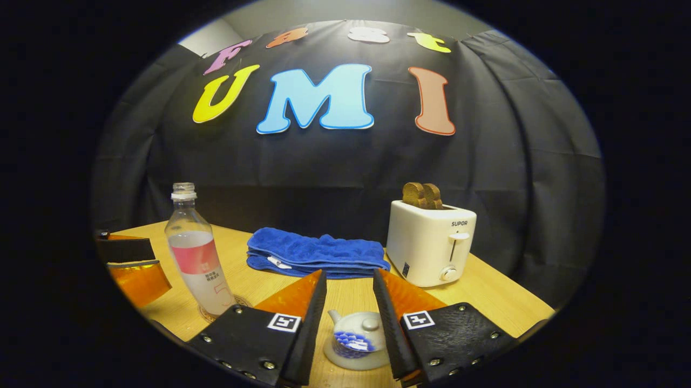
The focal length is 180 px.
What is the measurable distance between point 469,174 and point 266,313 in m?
0.619

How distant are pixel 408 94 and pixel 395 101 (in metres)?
0.067

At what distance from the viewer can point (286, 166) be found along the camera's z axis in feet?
1.488

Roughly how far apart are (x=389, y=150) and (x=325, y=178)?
197mm

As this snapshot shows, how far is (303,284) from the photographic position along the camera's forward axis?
0.114 meters

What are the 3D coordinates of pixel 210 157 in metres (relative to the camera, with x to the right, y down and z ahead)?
(-0.487, -0.165, 0.465)

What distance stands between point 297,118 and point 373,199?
1.119ft

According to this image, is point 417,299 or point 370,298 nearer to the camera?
point 417,299

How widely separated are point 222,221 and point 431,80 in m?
0.952

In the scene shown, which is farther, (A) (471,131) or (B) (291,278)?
(A) (471,131)

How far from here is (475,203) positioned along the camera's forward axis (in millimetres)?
451

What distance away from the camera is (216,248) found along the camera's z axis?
0.354 meters

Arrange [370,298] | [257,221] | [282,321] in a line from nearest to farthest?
[282,321] < [370,298] < [257,221]

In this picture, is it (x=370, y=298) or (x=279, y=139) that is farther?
(x=279, y=139)

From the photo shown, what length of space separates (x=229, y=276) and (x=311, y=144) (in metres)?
0.414

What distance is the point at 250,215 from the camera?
48.6 centimetres

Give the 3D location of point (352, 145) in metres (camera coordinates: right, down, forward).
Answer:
(0.017, -0.162, 0.447)

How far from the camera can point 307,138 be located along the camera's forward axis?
44.3 centimetres

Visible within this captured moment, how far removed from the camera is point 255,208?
48.1 cm

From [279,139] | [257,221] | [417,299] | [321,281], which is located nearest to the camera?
[417,299]

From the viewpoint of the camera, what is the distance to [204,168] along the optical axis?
18.49 inches

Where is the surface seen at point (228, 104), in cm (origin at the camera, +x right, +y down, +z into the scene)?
(-42.6, -38.6, 43.2)

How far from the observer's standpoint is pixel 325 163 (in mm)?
453
